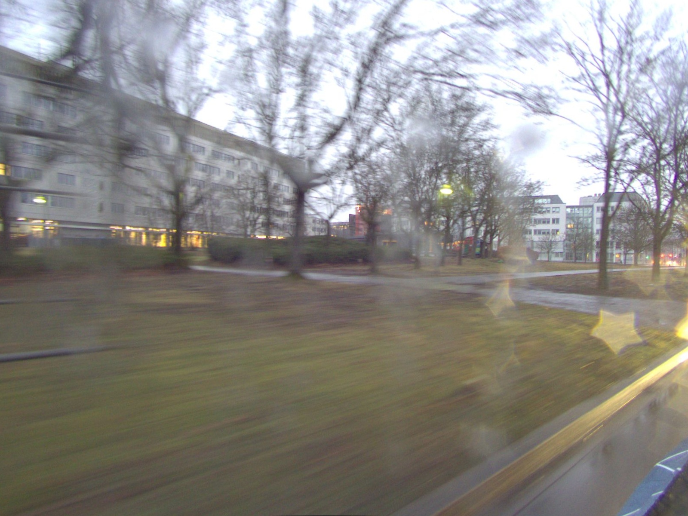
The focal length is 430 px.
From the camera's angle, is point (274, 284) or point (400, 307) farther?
point (274, 284)

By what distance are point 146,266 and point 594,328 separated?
1521cm

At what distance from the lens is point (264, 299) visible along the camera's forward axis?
32.7 feet

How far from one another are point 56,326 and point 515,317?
321 inches

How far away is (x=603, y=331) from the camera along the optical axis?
7713 mm

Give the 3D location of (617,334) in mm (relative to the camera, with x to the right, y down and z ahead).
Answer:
(4739, 1272, 7624)

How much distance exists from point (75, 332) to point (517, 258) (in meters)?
45.3

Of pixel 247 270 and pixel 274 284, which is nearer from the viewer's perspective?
pixel 274 284

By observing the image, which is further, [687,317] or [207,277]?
[207,277]

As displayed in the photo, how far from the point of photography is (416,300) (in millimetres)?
10845

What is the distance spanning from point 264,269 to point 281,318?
15013mm

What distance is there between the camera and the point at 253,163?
2487 centimetres

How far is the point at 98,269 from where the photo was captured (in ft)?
47.9

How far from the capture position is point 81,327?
618 centimetres

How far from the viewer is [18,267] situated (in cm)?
1213

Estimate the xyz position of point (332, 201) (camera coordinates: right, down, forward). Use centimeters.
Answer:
(-91, -415, 3236)

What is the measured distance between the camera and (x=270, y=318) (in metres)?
7.60

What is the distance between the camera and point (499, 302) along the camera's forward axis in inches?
449

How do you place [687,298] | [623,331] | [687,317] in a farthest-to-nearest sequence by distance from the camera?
[687,298] → [687,317] → [623,331]

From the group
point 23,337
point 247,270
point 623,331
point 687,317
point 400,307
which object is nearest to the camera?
point 23,337

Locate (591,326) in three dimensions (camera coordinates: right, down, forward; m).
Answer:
(4.70, 1.25, 8.33)

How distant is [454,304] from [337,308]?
9.97ft

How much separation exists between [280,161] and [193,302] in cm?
607
